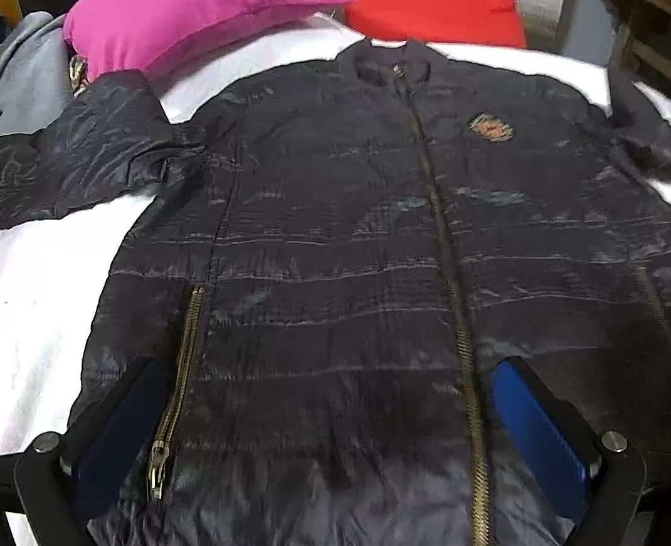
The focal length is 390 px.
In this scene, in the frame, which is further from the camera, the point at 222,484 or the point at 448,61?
the point at 448,61

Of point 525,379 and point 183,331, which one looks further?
point 183,331

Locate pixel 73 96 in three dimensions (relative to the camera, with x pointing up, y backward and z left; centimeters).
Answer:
(27.6, -46.2, 42.1)

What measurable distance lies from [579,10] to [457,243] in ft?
3.484

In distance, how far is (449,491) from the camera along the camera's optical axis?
16.8cm

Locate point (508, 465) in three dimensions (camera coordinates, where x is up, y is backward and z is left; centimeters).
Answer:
(-10.3, -16.9, -9.1)

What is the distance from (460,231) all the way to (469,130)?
0.162 meters

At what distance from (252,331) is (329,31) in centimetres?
52.0

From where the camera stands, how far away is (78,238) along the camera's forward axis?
0.322 m

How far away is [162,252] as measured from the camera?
279 mm

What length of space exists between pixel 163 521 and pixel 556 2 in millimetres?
1224

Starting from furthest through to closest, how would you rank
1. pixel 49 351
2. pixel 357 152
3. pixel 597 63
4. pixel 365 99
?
1. pixel 597 63
2. pixel 365 99
3. pixel 357 152
4. pixel 49 351

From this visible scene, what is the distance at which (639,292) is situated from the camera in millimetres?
233

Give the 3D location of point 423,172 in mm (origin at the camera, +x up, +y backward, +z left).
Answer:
(87, -324, -78)

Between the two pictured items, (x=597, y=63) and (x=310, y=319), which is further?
(x=597, y=63)

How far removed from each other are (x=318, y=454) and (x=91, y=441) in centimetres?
14.0

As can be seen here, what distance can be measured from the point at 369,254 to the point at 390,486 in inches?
6.15

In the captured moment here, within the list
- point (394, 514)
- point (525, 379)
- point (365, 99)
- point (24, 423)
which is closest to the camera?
point (525, 379)

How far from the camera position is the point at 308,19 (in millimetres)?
529

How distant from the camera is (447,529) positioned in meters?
0.156

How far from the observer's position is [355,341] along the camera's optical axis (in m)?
0.228

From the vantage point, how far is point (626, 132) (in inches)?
11.92

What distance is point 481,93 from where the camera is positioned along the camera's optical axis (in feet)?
1.396
